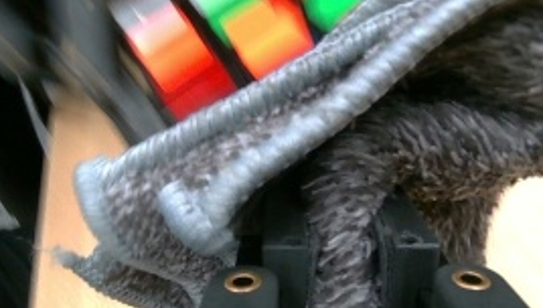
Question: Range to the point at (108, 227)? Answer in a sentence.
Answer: In this image, the depth of the point at (108, 227) is roughly 3.1 in.

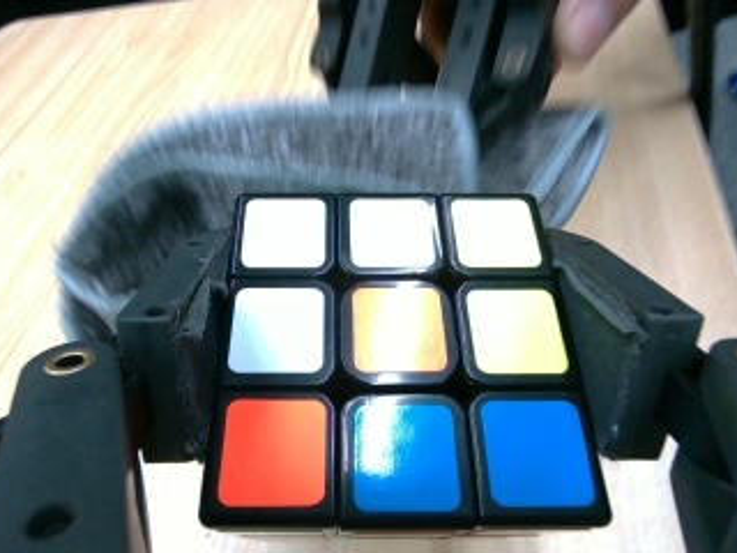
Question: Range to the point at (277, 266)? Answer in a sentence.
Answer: In this image, the depth of the point at (277, 266) is roughly 3.6 in.

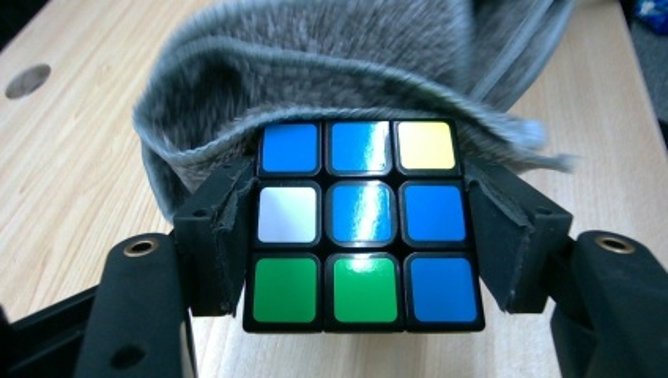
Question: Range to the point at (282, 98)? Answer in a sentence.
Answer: In this image, the depth of the point at (282, 98) is roughly 4.3 in.

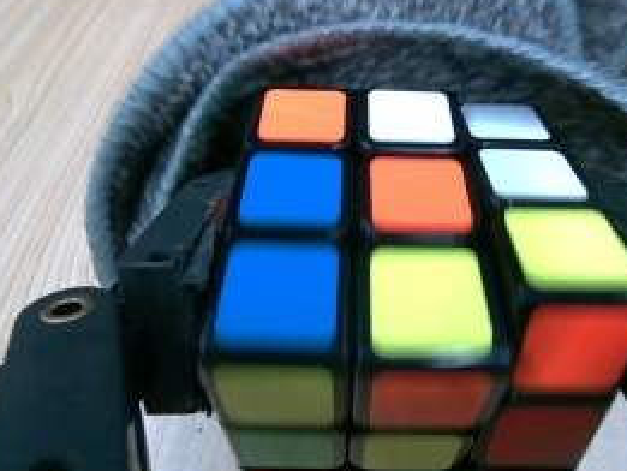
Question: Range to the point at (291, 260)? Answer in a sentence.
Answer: In this image, the depth of the point at (291, 260) is roughly 2.8 in.

